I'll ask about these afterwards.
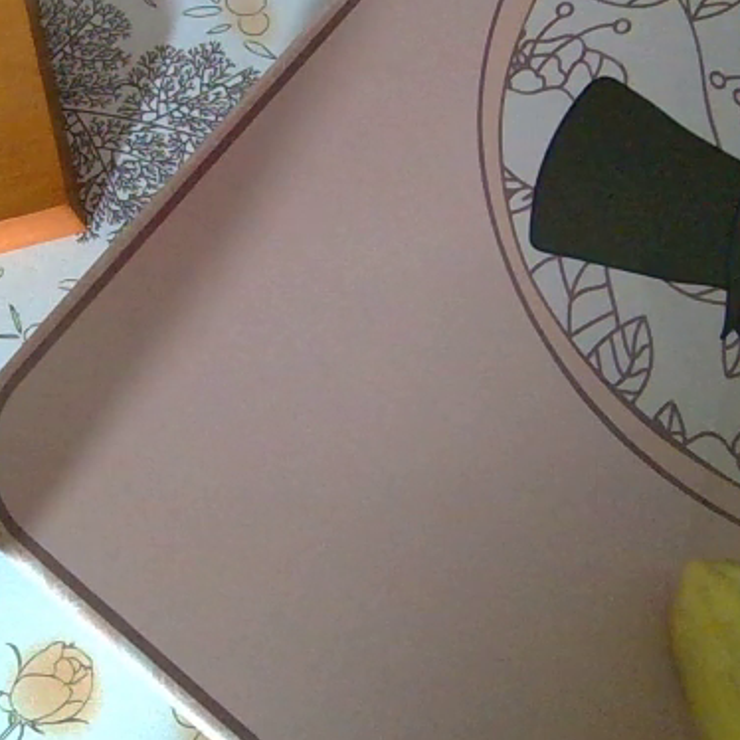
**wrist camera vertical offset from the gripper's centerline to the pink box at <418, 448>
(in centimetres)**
Shift 1.7 centimeters up to line up.

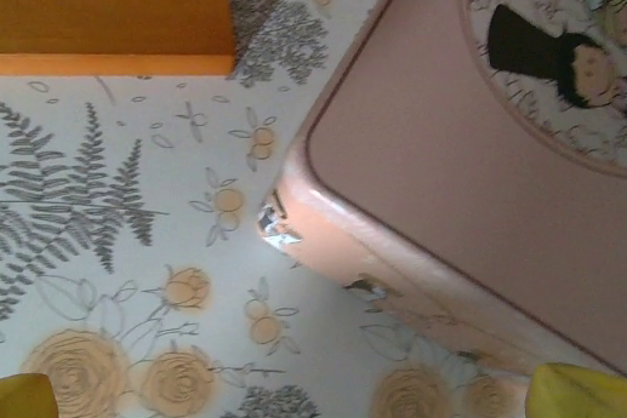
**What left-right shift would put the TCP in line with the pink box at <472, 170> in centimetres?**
Best guess: 5.9 centimeters to the right.

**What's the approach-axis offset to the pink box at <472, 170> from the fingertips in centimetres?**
That'd be 7.4 centimeters.

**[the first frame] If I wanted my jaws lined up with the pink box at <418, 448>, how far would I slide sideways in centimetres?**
Something like 1.7 centimeters to the right.

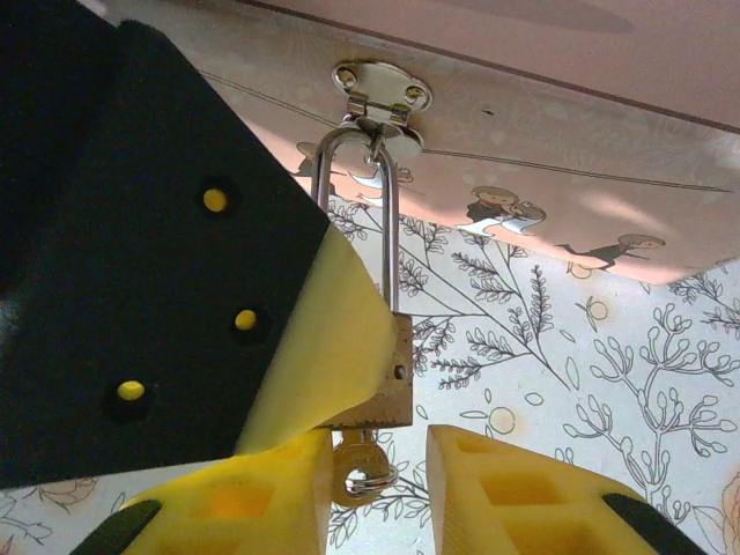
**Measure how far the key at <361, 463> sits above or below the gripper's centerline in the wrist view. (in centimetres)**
Moving 0.4 centimeters down aligns it.

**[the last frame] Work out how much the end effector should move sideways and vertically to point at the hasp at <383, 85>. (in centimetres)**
0.1 centimeters to the right and 6.8 centimeters up, then it's aligned.

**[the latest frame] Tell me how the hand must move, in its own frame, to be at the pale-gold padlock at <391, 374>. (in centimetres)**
Roughly 0.3 centimeters to the right, 1.2 centimeters up and 0.9 centimeters forward.

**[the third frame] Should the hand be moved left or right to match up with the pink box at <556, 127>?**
Right, that's it.

